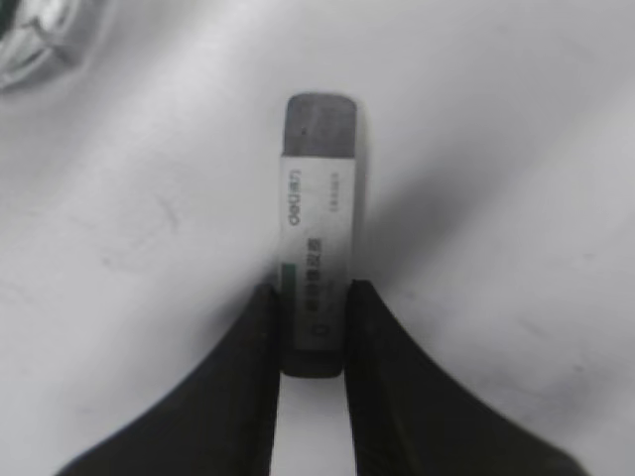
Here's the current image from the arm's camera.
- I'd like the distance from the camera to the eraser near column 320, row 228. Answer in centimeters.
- 10.5cm
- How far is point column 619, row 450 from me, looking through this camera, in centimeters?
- 14.2cm
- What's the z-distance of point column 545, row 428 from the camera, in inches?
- 5.5in
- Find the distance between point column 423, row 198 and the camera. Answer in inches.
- 4.5in
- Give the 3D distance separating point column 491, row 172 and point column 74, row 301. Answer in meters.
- 0.108m
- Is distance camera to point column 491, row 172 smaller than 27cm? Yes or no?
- yes
